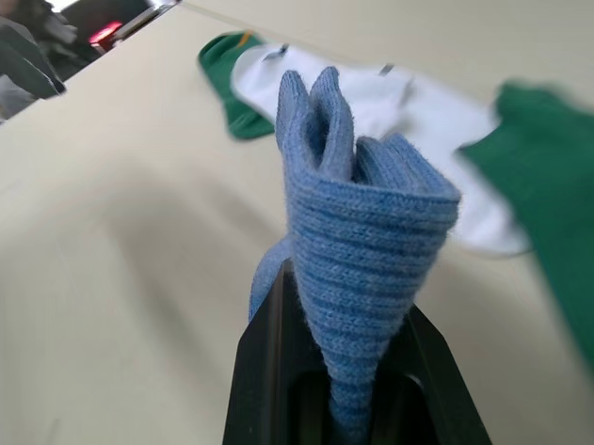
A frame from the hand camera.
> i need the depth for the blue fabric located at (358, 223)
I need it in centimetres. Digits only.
5.2
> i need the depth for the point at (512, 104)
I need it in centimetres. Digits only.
22.2
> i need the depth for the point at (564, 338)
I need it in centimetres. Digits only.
15.6
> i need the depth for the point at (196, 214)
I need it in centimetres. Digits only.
28.7
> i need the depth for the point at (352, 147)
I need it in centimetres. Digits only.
6.9
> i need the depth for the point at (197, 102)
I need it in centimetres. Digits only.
39.3
